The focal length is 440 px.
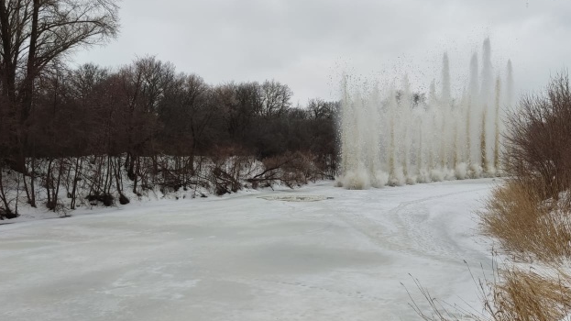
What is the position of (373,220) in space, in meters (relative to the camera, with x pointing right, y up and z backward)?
(3.32, -2.26, -16.44)

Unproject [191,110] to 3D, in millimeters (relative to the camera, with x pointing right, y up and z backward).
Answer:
(-8711, 4631, -41645)

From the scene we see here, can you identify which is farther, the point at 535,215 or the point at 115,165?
the point at 115,165

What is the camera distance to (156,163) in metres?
28.4

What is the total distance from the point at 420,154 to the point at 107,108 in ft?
89.7

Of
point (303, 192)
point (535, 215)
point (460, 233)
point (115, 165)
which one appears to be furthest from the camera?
point (303, 192)

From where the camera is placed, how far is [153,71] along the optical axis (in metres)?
50.4

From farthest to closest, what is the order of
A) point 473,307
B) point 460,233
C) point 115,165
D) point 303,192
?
point 303,192 > point 115,165 > point 460,233 > point 473,307

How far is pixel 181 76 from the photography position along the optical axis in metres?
58.2

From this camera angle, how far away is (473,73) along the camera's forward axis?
139 ft

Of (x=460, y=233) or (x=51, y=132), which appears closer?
(x=460, y=233)

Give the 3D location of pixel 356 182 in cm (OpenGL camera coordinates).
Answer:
(521, -165, -3222)

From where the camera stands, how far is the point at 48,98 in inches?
916

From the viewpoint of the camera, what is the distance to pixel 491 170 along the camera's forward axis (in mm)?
43462

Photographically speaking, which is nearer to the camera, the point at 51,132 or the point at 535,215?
the point at 535,215

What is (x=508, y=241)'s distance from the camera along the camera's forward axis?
391 inches

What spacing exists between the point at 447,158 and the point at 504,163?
26593mm

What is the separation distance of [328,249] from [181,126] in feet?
94.7

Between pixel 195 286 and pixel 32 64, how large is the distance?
21.4 meters

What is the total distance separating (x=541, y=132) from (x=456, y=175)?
2768 centimetres

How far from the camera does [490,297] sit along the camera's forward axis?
6716 millimetres

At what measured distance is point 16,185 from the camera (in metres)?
21.8

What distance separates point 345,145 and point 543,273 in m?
30.3
